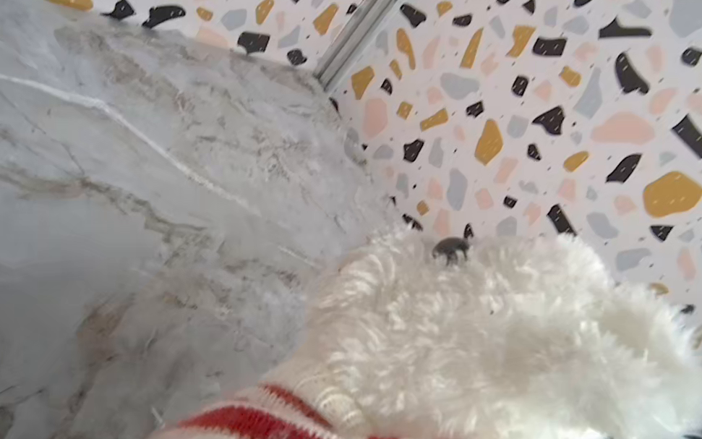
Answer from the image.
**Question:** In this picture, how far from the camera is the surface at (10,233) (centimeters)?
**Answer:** around 34 centimeters

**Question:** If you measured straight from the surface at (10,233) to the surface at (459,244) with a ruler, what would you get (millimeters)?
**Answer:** around 317 millimeters

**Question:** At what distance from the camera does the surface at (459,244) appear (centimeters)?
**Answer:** around 20 centimeters

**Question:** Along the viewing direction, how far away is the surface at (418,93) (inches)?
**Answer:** around 33 inches

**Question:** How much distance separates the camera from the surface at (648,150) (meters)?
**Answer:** around 0.67 meters

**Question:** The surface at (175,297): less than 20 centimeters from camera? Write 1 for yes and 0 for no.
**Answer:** 0

